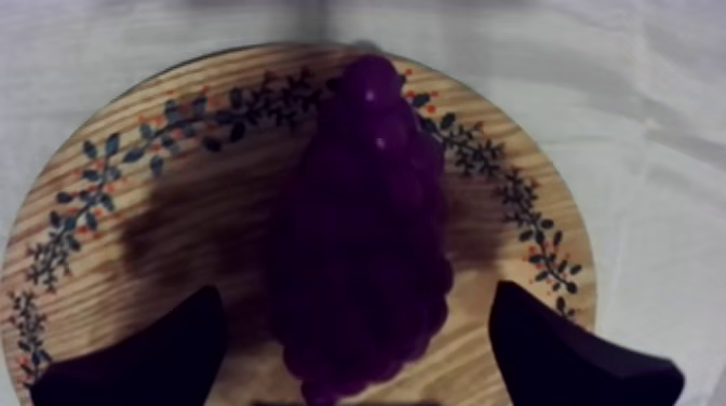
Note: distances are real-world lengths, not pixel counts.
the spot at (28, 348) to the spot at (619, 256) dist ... 301 mm
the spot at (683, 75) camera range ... 180 mm
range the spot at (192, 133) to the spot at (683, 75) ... 245 mm
